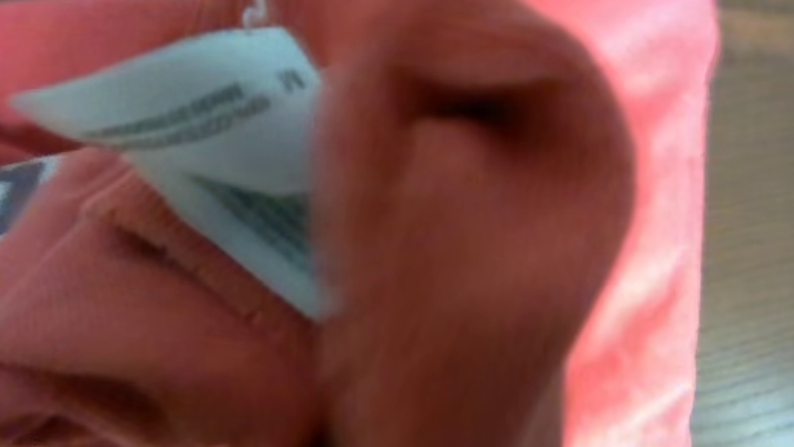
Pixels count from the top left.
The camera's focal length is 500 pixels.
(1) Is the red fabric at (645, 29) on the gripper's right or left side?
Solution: right
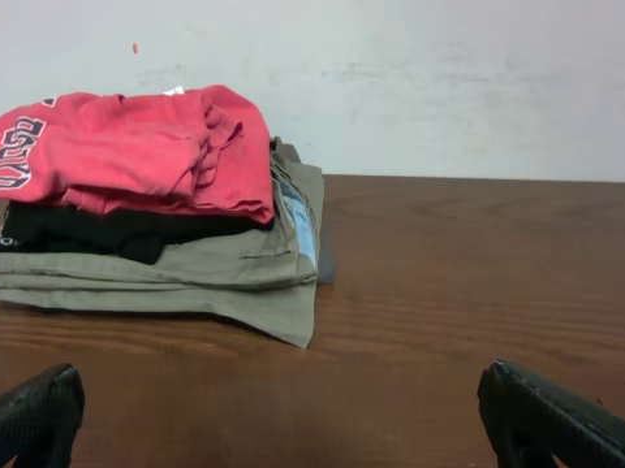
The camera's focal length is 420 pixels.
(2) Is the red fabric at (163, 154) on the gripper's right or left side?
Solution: left
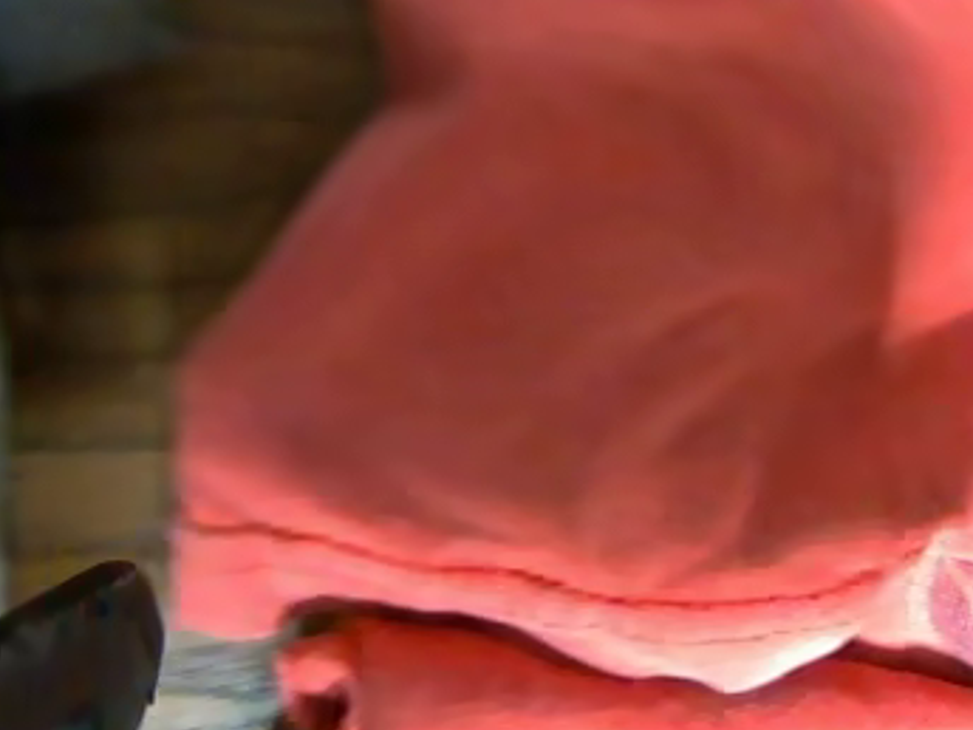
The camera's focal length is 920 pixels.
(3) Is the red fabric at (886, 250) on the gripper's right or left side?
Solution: right
